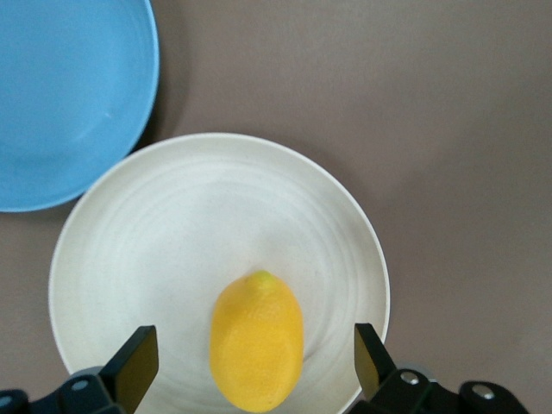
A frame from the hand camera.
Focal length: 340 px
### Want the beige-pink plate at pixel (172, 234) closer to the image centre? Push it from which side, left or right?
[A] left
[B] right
A

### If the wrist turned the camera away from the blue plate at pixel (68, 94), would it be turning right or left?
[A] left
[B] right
B

